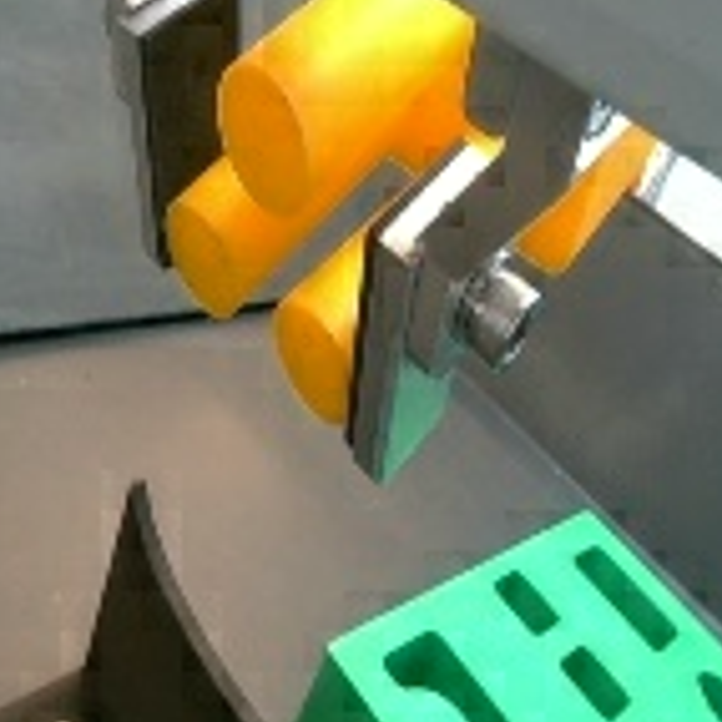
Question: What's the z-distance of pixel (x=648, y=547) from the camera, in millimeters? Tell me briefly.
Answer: The camera is separated from pixel (x=648, y=547) by 583 millimeters.

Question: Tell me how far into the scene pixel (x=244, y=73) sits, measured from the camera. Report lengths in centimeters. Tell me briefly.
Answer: Seen from the camera, pixel (x=244, y=73) lies at a depth of 12.0 centimeters.

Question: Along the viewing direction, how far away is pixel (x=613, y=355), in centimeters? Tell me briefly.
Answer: Pixel (x=613, y=355) sits 60.3 centimeters from the camera.

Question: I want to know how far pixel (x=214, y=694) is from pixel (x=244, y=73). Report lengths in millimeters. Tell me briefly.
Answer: The straight-line distance between pixel (x=214, y=694) and pixel (x=244, y=73) is 167 millimeters.

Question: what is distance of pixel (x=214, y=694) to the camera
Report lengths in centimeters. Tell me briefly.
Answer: The range from the camera to pixel (x=214, y=694) is 24.0 centimeters.

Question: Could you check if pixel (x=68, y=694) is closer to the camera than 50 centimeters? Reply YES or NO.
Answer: YES

